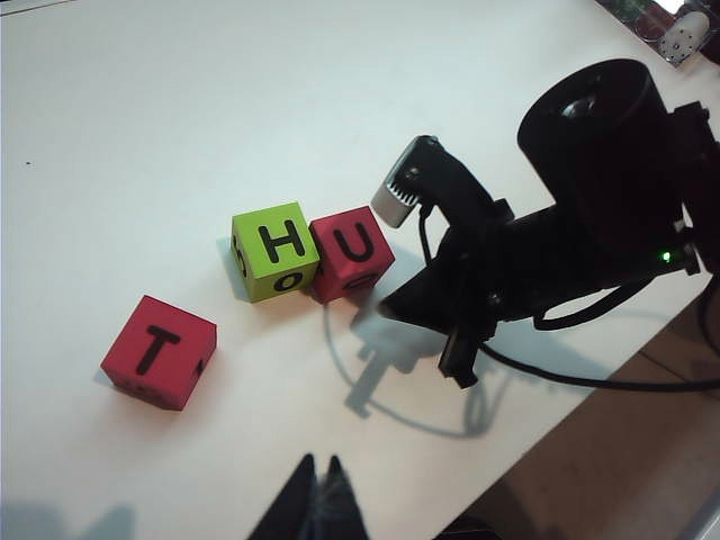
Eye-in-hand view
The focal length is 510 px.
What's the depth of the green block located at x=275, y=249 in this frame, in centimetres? 36.6
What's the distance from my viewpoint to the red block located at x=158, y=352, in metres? 0.318
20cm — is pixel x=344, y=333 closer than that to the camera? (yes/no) No
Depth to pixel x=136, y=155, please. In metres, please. 0.423
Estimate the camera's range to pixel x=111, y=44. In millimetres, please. 461
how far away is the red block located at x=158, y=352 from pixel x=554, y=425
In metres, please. 0.311
